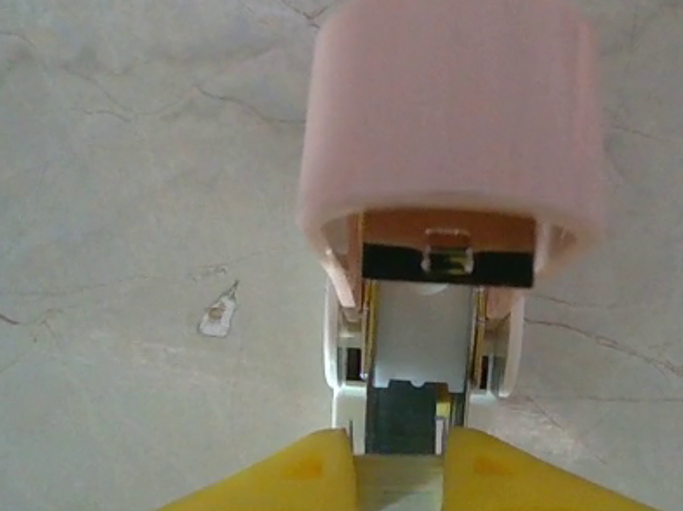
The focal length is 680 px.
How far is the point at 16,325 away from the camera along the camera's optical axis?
127 mm

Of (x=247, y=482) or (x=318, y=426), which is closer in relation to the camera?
(x=247, y=482)

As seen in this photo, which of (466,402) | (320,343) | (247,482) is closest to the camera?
(247,482)

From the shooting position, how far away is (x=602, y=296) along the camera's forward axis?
0.114 meters

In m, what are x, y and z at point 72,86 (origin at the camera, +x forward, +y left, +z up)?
(0.115, 0.045, 0.028)

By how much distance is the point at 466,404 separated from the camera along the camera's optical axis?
0.331ft

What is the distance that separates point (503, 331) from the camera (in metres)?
0.089

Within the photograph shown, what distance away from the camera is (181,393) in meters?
0.127

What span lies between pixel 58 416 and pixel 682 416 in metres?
0.113

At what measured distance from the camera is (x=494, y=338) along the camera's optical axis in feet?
0.304

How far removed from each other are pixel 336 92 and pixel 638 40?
7.9cm

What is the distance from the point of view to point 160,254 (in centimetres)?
12.1

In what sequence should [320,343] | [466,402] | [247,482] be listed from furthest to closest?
[320,343] → [466,402] → [247,482]

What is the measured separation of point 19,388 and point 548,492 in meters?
0.099

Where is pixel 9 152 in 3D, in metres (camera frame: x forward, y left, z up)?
(0.119, 0.057, 0.018)

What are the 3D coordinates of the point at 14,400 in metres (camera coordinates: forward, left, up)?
(0.131, 0.060, -0.027)

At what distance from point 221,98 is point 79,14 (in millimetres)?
27

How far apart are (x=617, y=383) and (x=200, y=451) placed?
0.076m

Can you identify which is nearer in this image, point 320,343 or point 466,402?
point 466,402

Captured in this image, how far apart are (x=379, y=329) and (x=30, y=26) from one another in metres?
0.076

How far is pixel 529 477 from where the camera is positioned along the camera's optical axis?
0.250ft

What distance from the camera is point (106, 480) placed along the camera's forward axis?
133 mm

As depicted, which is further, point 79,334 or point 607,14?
point 79,334
